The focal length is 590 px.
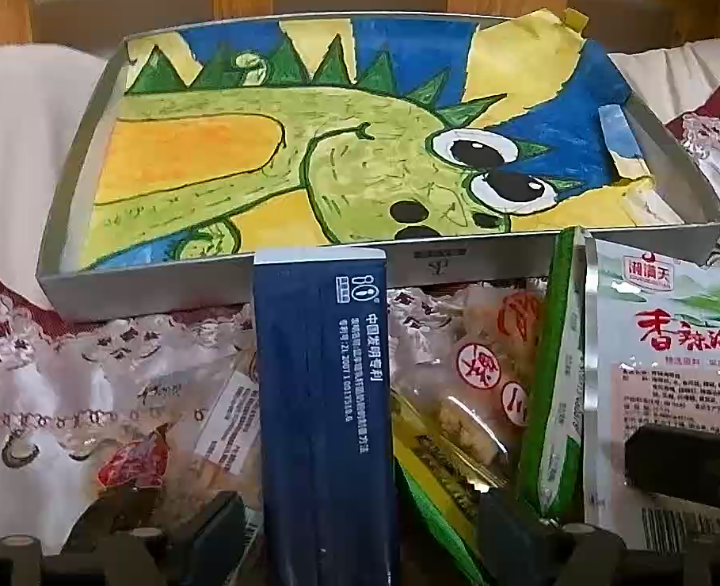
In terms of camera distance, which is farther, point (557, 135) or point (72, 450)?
point (557, 135)

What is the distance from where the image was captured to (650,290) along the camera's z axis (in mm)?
198

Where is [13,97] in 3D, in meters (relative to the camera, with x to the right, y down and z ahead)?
(-0.231, -0.138, 0.331)

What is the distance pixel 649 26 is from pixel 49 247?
57.4 centimetres

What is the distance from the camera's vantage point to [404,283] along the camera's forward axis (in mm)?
273

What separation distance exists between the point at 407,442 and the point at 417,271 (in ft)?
0.368

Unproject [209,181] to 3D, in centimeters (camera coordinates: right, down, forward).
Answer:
(-8.7, -6.6, 33.2)

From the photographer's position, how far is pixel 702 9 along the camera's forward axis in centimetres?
49.6

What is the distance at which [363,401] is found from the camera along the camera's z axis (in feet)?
0.557

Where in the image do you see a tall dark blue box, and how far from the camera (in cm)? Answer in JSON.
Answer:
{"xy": [330, 448], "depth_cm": 16.2}

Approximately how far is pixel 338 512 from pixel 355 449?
0.062 feet

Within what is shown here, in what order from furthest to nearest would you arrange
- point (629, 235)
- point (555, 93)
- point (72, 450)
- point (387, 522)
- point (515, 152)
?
1. point (555, 93)
2. point (515, 152)
3. point (629, 235)
4. point (72, 450)
5. point (387, 522)

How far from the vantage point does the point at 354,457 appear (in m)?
0.161

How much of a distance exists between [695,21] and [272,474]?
62.4cm

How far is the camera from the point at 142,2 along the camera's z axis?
0.392m

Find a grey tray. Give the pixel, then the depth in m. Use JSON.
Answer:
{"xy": [186, 290], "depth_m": 0.259}

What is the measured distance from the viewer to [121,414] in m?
0.214

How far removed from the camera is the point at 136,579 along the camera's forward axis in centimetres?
7.7

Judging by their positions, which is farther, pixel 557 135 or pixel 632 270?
pixel 557 135
